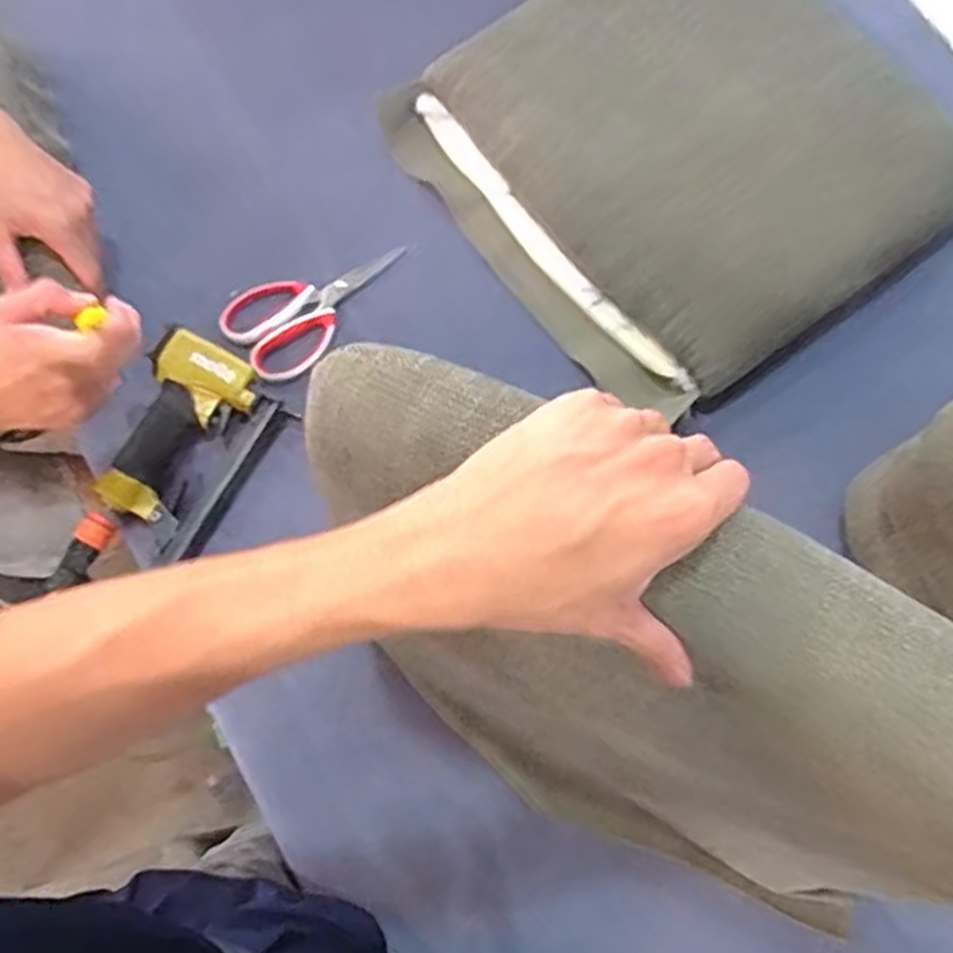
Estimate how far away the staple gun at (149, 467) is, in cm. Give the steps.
Edge pixels: (181, 327), (62, 590)
Physical size ≈ 25.6 cm
Size in pixels = √((181 − 62)² + (590 − 327)²) = 289 px
Focal length ≈ 830 px
Distance = focal length × physical size / size in pixels = 830 × 25.6 / 289 = 73.5 cm
